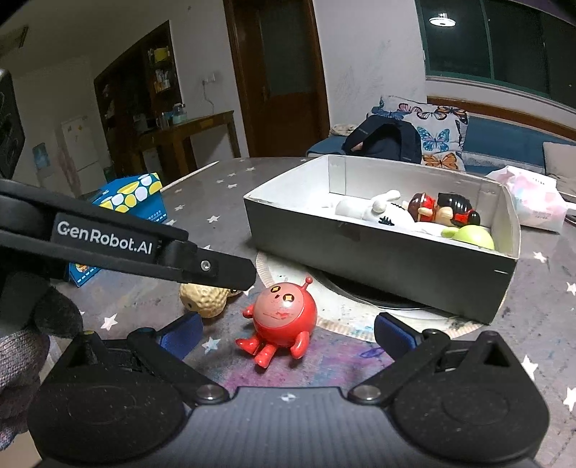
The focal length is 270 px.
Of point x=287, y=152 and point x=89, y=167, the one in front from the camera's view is point x=287, y=152.
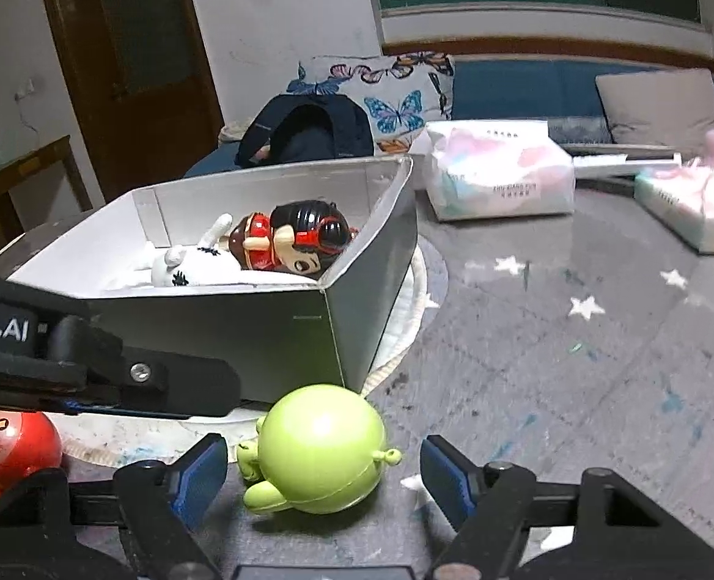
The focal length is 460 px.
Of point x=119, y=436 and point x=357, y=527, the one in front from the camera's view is point x=357, y=527.
